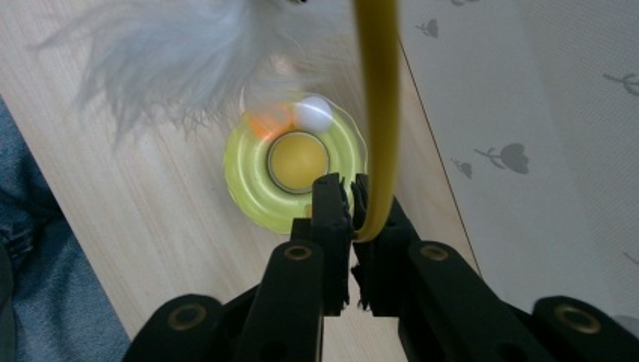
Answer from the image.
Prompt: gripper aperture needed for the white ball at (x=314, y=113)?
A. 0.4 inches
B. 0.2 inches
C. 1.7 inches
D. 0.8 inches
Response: D

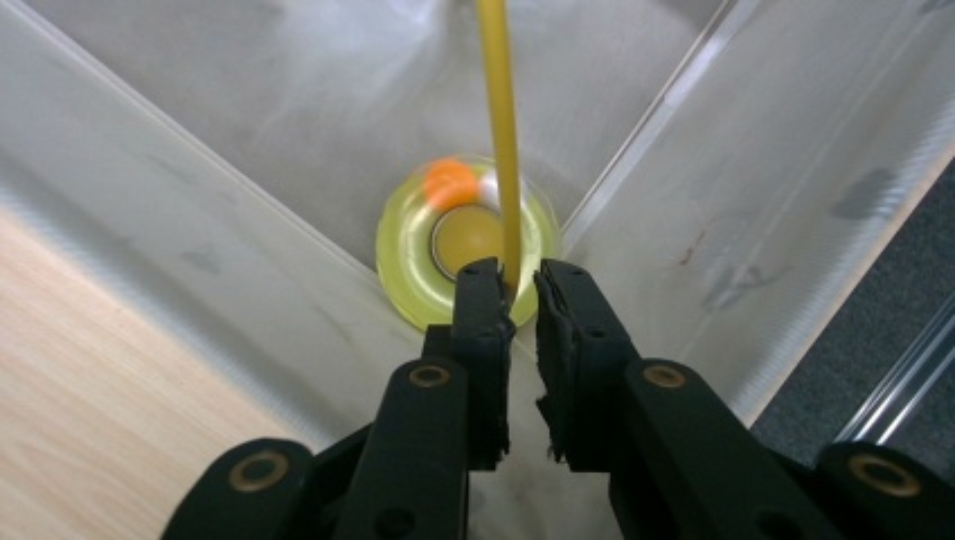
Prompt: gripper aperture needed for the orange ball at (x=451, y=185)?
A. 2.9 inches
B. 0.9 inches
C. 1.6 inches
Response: B

